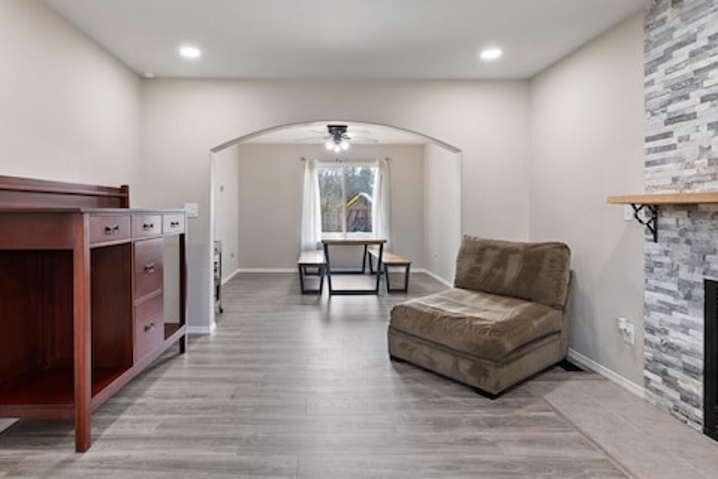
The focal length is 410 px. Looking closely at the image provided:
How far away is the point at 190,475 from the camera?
1862 millimetres

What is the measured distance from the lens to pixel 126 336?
2.54 metres

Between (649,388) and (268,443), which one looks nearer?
(268,443)

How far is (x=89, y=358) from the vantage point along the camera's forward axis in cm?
202

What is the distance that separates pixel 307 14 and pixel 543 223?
2692 mm

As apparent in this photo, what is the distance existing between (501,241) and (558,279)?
576mm

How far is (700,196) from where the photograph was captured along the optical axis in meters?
1.91

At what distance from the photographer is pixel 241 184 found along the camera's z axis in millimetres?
7417

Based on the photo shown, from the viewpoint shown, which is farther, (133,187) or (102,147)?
(133,187)

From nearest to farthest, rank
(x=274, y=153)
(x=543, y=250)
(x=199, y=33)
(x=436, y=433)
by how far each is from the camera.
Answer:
1. (x=436, y=433)
2. (x=199, y=33)
3. (x=543, y=250)
4. (x=274, y=153)

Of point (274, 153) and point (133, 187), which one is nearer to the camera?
point (133, 187)

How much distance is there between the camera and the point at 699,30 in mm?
2126

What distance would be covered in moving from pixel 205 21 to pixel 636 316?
338 cm

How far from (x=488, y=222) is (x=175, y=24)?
3.10 metres

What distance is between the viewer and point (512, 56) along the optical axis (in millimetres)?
3223

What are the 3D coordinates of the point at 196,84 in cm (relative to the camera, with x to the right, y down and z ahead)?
(-153, -146, 367)

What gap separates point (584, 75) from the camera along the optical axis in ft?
10.00

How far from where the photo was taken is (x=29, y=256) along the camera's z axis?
2.36m

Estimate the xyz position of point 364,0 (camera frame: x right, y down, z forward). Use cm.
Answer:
(3, -141, 230)

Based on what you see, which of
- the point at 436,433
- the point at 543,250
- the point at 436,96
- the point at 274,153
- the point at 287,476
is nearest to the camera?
the point at 287,476

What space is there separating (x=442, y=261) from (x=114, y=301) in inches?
192

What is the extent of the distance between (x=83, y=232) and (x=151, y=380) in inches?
54.6

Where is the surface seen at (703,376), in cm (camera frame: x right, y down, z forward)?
(180, 71, 222)
